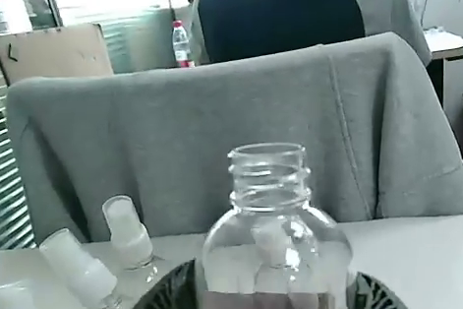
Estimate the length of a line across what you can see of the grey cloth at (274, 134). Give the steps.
True size: about 48.2 cm
Edges: (16, 154), (447, 122)
Apparent size = sqrt((447 - 16)^2 + (154 - 122)^2) = 432 px
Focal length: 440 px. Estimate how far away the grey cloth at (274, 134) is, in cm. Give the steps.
Depth = focal length * true size / apparent size = 440 * 48.2 / 432 = 49.1 cm
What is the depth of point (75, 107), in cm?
47.9
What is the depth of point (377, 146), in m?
0.494
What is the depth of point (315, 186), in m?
0.510
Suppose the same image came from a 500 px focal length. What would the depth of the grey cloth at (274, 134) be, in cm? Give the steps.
Depth = focal length * true size / apparent size = 500 * 48.2 / 432 = 55.8 cm
